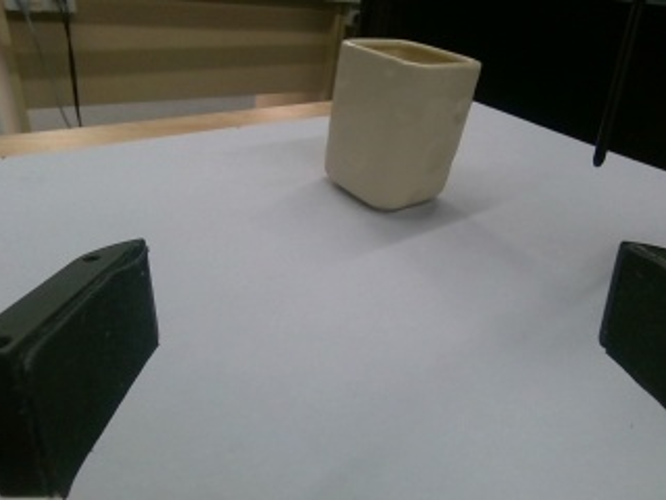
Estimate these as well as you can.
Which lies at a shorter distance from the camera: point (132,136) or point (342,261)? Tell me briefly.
Checking point (132,136) against point (342,261), the one with less depth is point (342,261).
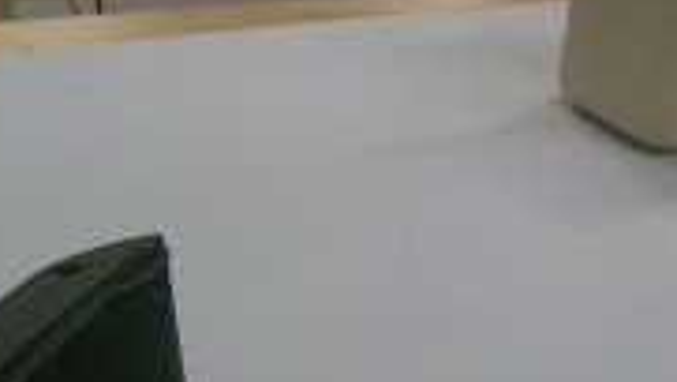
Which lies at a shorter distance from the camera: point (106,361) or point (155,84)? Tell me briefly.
Checking point (106,361) against point (155,84), the one with less depth is point (106,361).
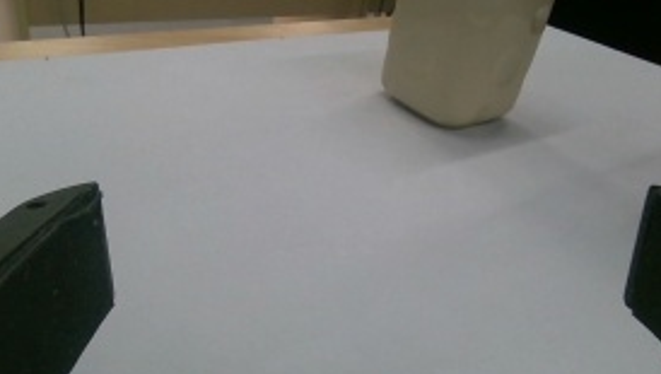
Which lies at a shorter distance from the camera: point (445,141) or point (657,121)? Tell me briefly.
Checking point (445,141) against point (657,121), the one with less depth is point (445,141).
